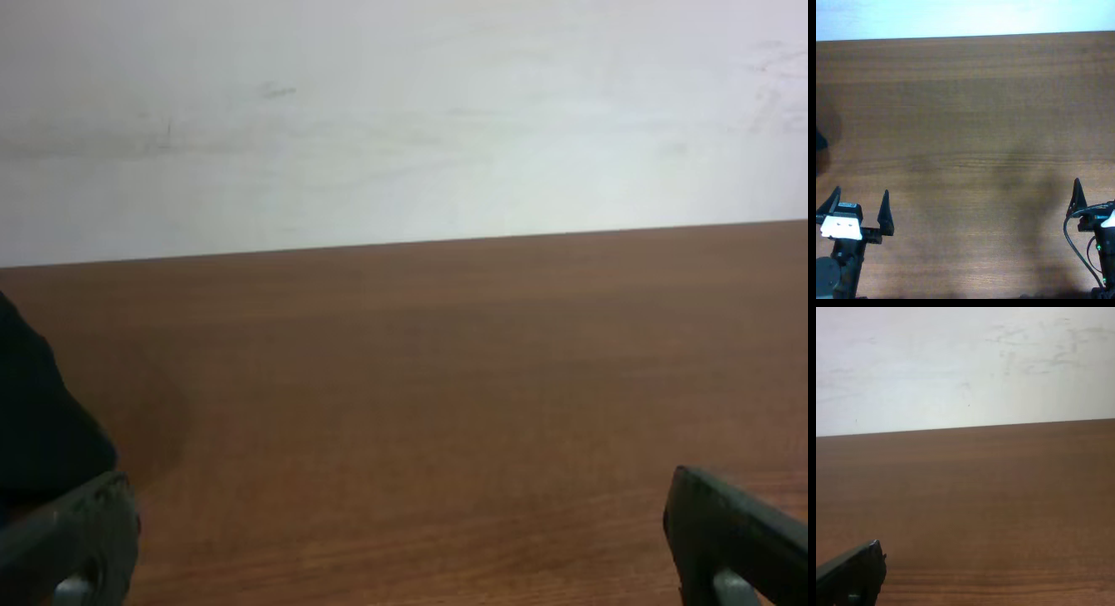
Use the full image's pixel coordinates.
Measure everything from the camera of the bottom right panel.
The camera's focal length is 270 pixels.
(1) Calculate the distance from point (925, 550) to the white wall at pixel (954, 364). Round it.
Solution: 40 cm
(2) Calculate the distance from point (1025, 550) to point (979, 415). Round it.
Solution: 38 cm
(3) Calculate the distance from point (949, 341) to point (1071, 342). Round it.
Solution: 25 cm
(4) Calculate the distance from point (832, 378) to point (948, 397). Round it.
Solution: 25 cm
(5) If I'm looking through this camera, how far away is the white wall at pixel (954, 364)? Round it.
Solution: 58 cm
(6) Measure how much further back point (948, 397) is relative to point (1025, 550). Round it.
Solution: 31 cm
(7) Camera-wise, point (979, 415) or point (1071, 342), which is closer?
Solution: Point (1071, 342)
